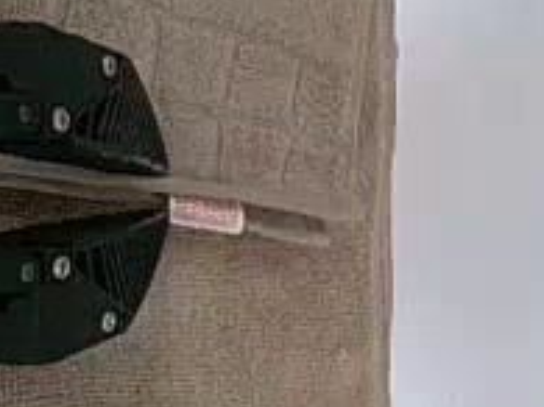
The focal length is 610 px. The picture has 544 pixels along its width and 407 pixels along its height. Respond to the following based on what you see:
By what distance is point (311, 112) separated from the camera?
254 mm

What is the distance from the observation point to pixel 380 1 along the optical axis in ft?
0.930

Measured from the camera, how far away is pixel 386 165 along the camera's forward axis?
0.280m

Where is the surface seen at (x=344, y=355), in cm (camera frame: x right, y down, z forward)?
(3.1, 6.5, 25.8)

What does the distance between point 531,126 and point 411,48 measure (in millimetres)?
101

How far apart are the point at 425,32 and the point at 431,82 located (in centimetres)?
2.7

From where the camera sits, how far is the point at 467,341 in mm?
306

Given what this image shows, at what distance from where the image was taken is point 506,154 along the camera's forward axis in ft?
1.098

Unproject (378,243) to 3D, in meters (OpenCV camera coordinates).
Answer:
(0.048, 0.018, 0.271)

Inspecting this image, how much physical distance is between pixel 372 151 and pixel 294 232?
0.060m

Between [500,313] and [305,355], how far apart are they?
13.2cm

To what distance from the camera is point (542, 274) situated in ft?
1.117

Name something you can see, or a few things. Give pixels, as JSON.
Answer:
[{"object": "small pale label", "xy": [207, 216]}]

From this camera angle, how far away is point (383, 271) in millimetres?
275

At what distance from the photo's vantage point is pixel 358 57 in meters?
0.270
